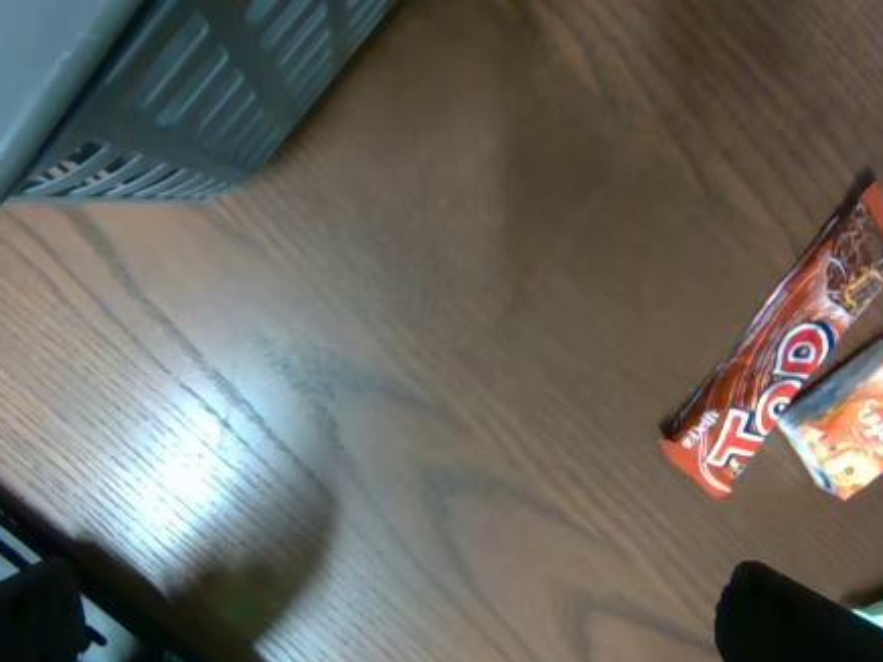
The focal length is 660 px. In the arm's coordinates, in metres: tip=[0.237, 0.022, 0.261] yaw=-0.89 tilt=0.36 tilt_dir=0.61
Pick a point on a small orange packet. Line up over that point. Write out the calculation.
Small orange packet: at (875, 407)
Going straight down, the gripper lands at: (383, 378)
Gap right in the picture ~ 0.252 m
Gap up in the picture ~ -0.008 m
Picture right, in the arm's axes = (cos(yaw), sin(yaw)) = (cos(-0.89), sin(-0.89)) = (0.629, -0.777)
Picture up, in the arm's axes = (-sin(yaw), cos(yaw)) = (0.777, 0.629)
Move = gap right * picture right + gap up * picture up = 0.252 * (0.629, -0.777) + (-0.008) * (0.777, 0.629) = (0.152, -0.201) m
Goal = tip + move = (0.237, 0.022) + (0.152, -0.201) = (0.389, -0.179) m
Distance to move = sqrt(0.152**2 + (-0.201)**2) = 0.252 m
Lined up to begin with (within 0.02 m)? 0.252 >= 0.02, so no
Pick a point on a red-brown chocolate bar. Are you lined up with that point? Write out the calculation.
Red-brown chocolate bar: at (859, 254)
Going straight down, the gripper lands at: (383, 378)
Gap right in the picture ~ 0.245 m
Gap up in the picture ~ 0.069 m
Picture right, in the arm's axes = (cos(yaw), sin(yaw)) = (cos(-0.89), sin(-0.89)) = (0.629, -0.777)
Picture up, in the arm's axes = (-sin(yaw), cos(yaw)) = (0.777, 0.629)
Move = gap right * picture right + gap up * picture up = 0.245 * (0.629, -0.777) + 0.069 * (0.777, 0.629) = (0.208, -0.147) m
Goal = tip + move = (0.237, 0.022) + (0.208, -0.147) = (0.445, -0.125) m
Distance to move = sqrt(0.208**2 + (-0.147)**2) = 0.255 m
Lined up (within 0.02 m)? 0.255 >= 0.02, so no
